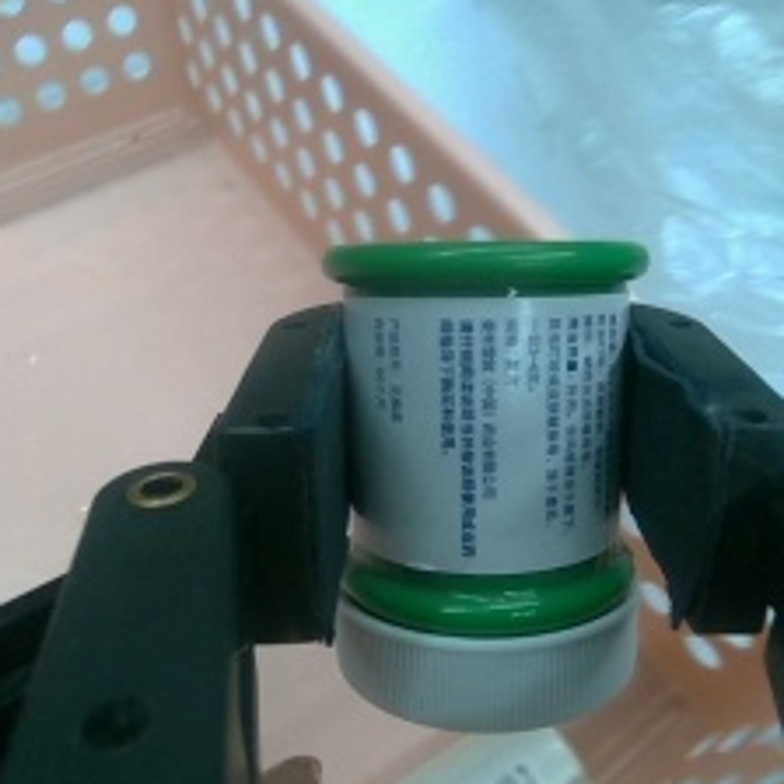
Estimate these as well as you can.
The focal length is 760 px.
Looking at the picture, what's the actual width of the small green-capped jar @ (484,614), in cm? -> I'd put it at 3.0 cm.
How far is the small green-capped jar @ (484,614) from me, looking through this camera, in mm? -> It's roughly 84 mm from the lens.
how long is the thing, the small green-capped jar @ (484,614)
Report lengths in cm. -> Best guess, 5.3 cm.
